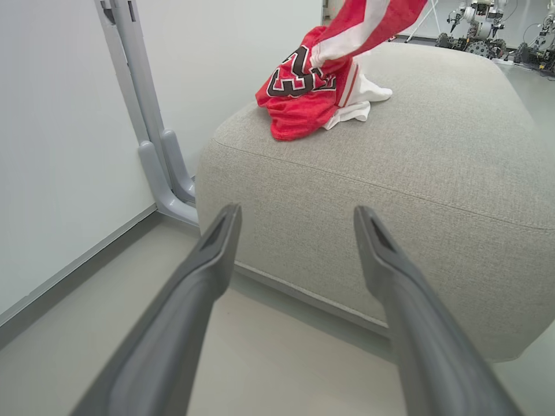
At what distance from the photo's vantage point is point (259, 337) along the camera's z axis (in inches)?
20.69

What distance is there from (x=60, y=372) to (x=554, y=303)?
2.383ft

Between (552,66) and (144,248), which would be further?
(552,66)

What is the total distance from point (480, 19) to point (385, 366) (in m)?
3.206

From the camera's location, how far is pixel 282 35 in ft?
3.305

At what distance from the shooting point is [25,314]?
553 millimetres

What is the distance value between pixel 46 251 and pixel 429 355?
0.647 meters

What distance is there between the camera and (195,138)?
30.60 inches

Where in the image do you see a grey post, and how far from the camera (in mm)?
(149, 126), 642 mm

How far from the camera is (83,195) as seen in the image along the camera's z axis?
55.1 cm

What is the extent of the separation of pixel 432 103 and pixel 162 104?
567 mm

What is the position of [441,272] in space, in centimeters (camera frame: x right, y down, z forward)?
(19.7, 7.7, 32.9)

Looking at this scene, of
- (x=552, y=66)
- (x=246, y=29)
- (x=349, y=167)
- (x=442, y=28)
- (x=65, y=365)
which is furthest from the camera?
(x=442, y=28)

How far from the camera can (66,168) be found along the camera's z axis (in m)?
0.507

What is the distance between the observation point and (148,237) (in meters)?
0.722

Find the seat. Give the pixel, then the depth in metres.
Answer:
(427, 167), 0.343 metres

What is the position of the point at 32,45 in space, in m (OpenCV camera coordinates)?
(-0.368, -0.244, 0.407)

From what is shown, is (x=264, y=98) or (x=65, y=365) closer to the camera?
(x=264, y=98)

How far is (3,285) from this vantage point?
0.469m
